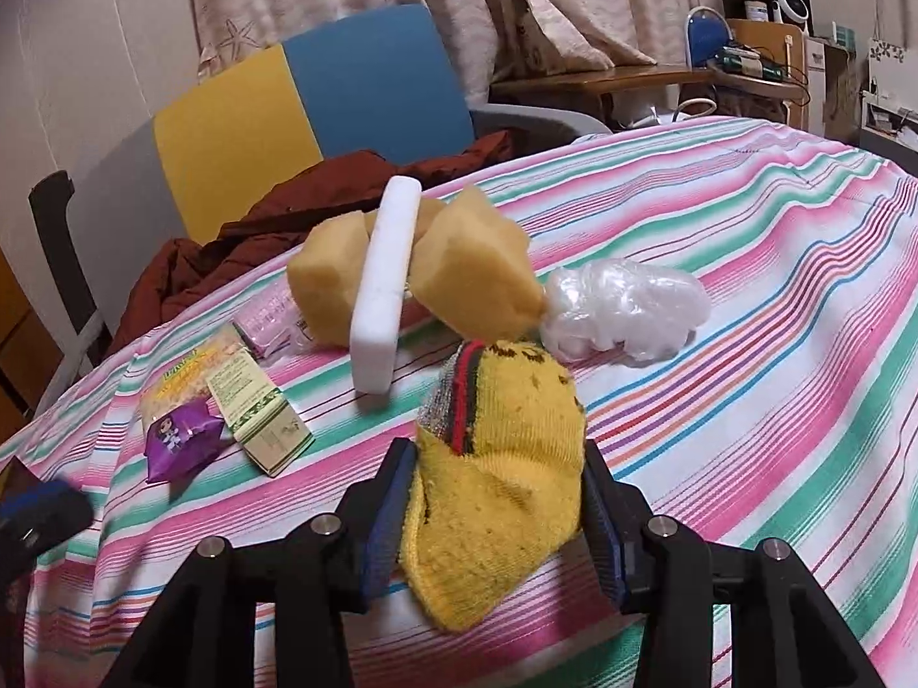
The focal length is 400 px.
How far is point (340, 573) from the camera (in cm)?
6.6
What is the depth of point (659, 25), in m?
1.048
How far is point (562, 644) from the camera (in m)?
0.088
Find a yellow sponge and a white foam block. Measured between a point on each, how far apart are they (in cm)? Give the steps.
Yellow sponge: at (470, 271), depth ≈ 16.1 cm
White foam block: at (381, 297), depth ≈ 15.0 cm
Difference in the image plane ≈ 3.6 cm
Depth difference = 16.1 - 15.0 = 1.1 cm
Total distance = sqrt(difference in the image plane^2 + depth difference^2) = sqrt(3.6^2 + 1.1^2) = 3.8 cm
